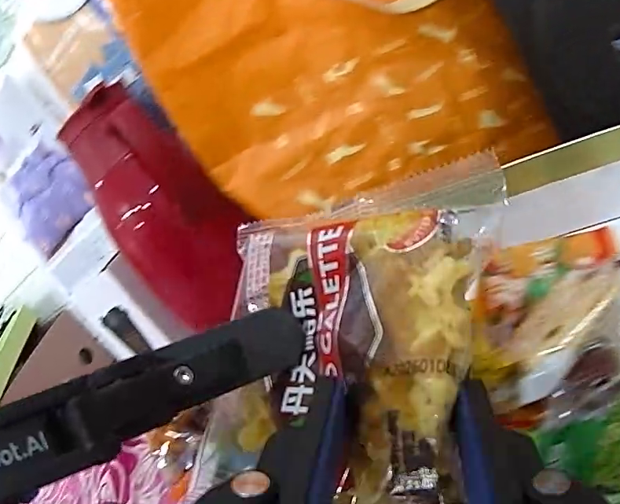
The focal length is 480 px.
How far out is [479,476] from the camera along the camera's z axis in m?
0.078

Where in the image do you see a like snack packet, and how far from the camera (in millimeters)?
(412, 311), 114 millimeters

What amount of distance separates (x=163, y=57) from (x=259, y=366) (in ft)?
0.911

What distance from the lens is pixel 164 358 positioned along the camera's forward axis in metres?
0.117

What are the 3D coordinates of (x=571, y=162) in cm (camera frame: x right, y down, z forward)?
(15.5, -5.6, 25.7)

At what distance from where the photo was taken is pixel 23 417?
0.251 ft

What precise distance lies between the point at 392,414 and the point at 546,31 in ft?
0.773

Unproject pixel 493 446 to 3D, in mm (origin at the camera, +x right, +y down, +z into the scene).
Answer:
(35, 38, 83)

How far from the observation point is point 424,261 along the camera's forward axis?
12.0 centimetres

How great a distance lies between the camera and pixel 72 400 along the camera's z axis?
0.273ft

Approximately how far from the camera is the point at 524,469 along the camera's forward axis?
77 mm

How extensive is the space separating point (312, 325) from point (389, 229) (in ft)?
0.111

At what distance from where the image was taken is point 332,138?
37.2 centimetres

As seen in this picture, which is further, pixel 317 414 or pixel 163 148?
pixel 163 148

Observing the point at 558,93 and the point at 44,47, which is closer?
the point at 558,93

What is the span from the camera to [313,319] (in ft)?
0.435

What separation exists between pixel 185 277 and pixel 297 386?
0.337 m

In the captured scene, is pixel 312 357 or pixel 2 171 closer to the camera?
pixel 312 357
